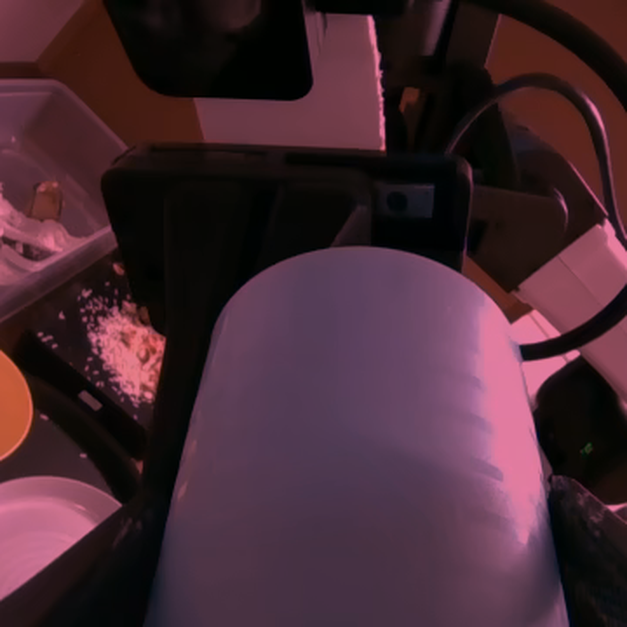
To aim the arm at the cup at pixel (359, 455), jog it 0.0 inches to the right and 0.8 inches up.
